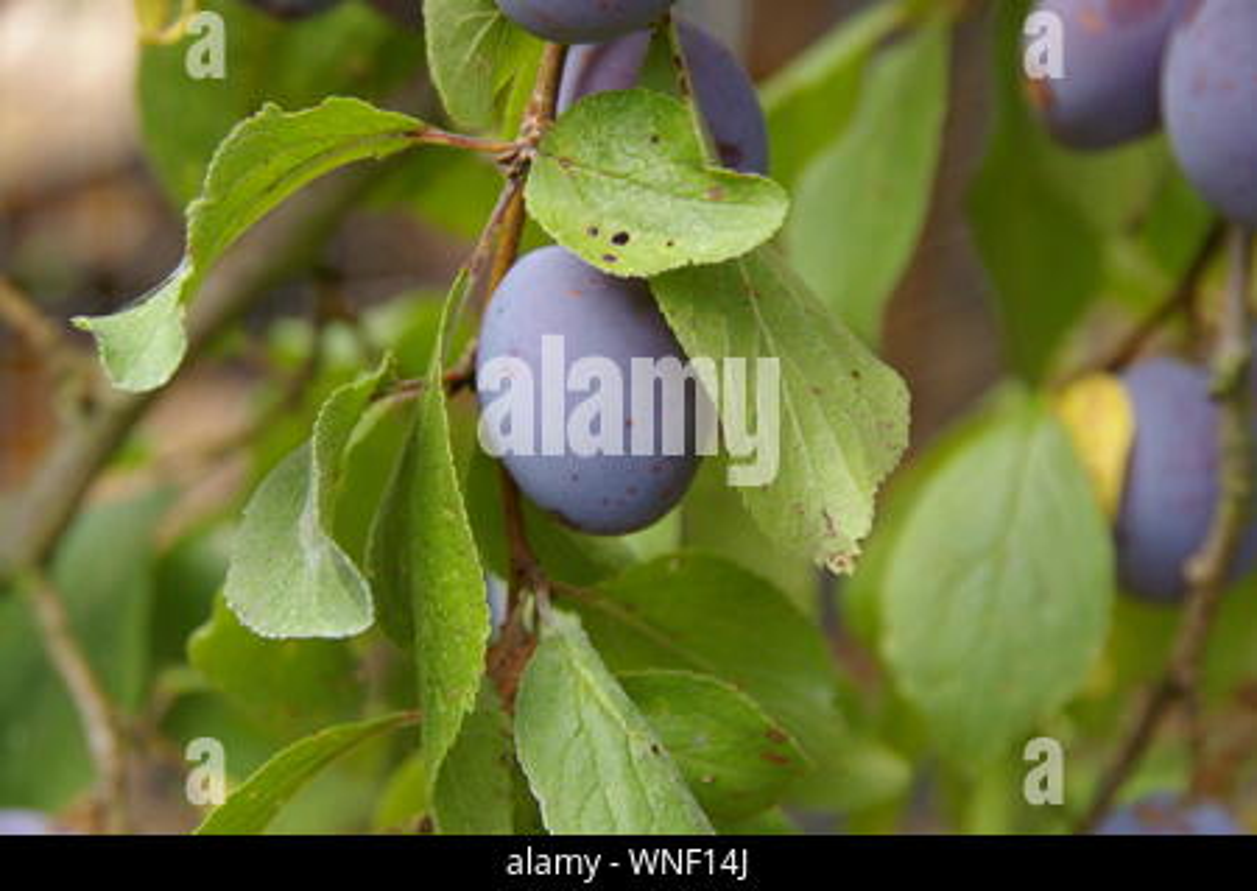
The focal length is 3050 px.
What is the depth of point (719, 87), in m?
0.464
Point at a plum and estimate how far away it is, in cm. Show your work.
Pixel: (557, 400)
Edge pixels: (529, 255), (638, 529)
Size in the image = √((638 - 529)² + (529 - 255)²) = 295 px
True size ≈ 4.2 cm
Depth = focal length · true size / size in the image = 3050 · 4.2 / 295 = 43.4 cm
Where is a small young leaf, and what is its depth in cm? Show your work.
Pixel: (431, 562)
Edge pixels: (437, 775), (453, 289)
Size in the image = √((453 - 437)² + (775 - 289)²) = 486 px
True size ≈ 6.8 cm
Depth = focal length · true size / size in the image = 3050 · 6.8 / 486 = 42.7 cm
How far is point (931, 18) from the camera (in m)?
0.675
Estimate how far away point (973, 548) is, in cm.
64.0
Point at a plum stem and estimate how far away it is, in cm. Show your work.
Pixel: (498, 269)
Edge pixels: (509, 705), (548, 46)
Size in the image = √((548 - 509)² + (705 - 46)²) = 660 px
True size ≈ 9.9 cm
Depth = focal length · true size / size in the image = 3050 · 9.9 / 660 = 45.8 cm
